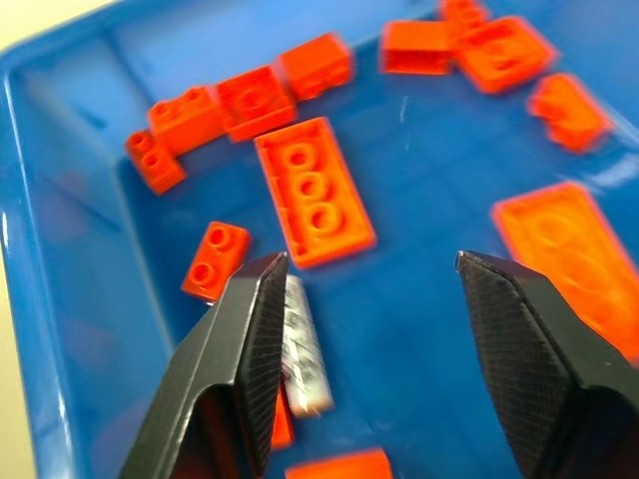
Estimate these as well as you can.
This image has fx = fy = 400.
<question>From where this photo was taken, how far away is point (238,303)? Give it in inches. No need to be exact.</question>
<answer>Maybe 3 in.</answer>
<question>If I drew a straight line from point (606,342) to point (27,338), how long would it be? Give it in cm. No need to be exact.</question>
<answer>13 cm</answer>
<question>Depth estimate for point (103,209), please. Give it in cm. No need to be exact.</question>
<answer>Close to 17 cm.</answer>
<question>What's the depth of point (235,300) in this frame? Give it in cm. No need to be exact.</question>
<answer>About 7 cm from the camera.</answer>
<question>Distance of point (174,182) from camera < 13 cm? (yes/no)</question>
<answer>no</answer>
